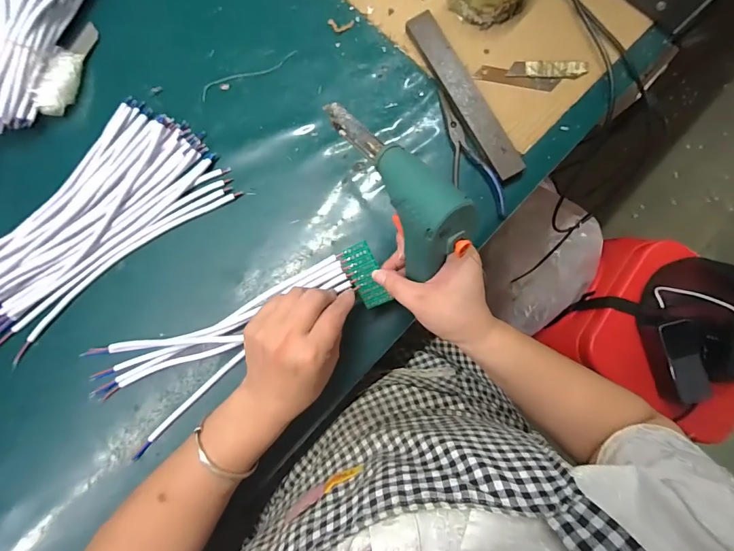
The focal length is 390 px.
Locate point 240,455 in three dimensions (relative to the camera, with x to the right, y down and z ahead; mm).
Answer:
(-108, 154, 333)

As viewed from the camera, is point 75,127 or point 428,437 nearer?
point 428,437

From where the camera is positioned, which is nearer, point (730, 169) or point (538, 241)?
point (538, 241)

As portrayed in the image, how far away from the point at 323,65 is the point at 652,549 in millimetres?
501

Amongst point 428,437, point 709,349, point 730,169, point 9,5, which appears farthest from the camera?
point 730,169

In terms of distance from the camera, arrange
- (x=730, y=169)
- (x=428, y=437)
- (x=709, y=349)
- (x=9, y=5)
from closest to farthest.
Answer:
(x=428, y=437), (x=9, y=5), (x=709, y=349), (x=730, y=169)

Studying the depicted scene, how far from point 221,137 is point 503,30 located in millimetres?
344

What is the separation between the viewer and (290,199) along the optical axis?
432mm

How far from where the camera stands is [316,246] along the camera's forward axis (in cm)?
42.9

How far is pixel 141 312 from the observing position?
0.418 m

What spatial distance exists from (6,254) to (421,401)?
1.514ft

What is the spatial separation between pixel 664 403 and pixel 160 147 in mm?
843

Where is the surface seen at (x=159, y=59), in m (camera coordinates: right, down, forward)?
(-0.241, -0.251, 0.451)

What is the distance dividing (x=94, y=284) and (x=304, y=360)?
27.8cm

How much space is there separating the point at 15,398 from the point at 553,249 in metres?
0.765

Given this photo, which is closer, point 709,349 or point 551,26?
point 551,26

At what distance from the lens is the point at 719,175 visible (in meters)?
1.148

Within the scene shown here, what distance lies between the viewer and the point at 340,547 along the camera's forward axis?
9.02 inches

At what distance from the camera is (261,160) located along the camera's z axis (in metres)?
0.435

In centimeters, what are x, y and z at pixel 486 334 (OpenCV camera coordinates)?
(10.6, 5.2, 34.4)

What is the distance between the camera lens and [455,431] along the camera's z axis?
0.311m

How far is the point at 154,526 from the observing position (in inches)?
12.54

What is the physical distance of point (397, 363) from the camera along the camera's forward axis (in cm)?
50.5
